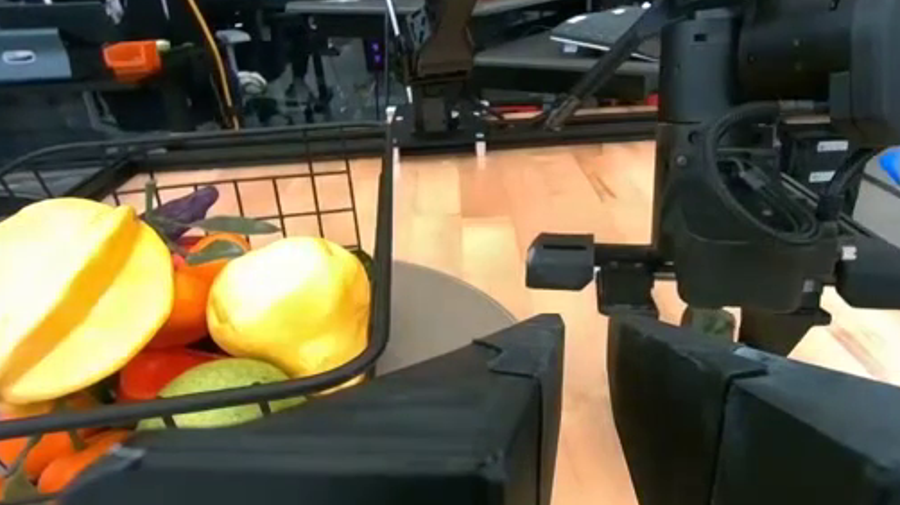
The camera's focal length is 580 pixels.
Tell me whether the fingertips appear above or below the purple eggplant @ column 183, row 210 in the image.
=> Below.
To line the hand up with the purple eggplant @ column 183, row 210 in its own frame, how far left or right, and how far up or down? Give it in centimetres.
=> Left by 22.6 cm and down by 4.8 cm.
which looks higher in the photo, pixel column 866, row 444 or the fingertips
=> The fingertips.
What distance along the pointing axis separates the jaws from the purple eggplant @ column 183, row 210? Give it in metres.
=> Approx. 0.241 m.
